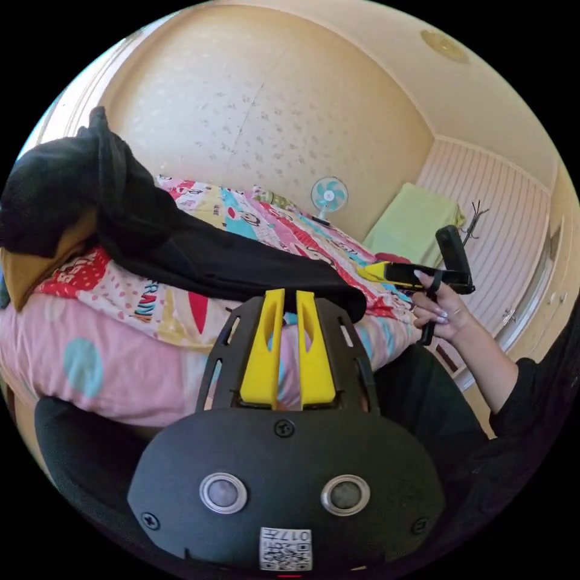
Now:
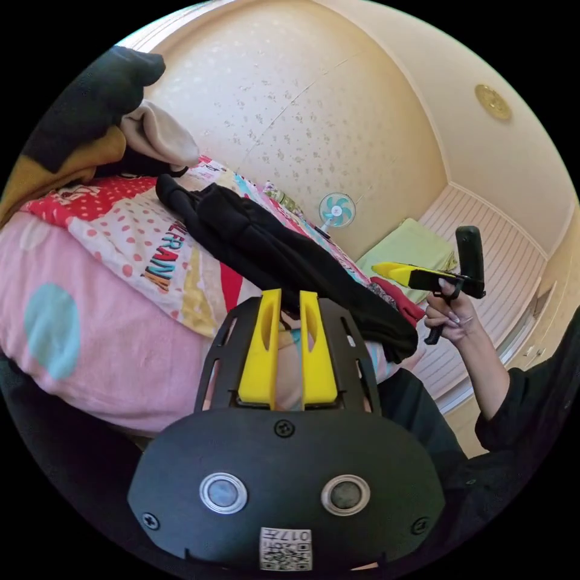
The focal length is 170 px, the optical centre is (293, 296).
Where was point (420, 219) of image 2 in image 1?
[417, 181]
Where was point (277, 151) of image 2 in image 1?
[254, 154]
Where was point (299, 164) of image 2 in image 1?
[279, 160]
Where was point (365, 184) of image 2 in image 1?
[351, 161]
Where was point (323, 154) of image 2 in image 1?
[300, 144]
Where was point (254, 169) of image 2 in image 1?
[238, 178]
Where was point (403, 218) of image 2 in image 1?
[400, 184]
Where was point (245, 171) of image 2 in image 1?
[230, 183]
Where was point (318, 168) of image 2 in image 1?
[299, 159]
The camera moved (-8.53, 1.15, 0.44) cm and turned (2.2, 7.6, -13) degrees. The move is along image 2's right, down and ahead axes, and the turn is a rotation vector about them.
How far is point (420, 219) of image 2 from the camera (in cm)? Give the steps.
Match in image 1: (417, 181)
Lens distortion: too large to triangulate
Depth ≈ 230.4 cm
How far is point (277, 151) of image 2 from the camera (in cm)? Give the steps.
Match in image 1: (254, 154)
Lens distortion: too large to triangulate
Depth ≈ 133.4 cm
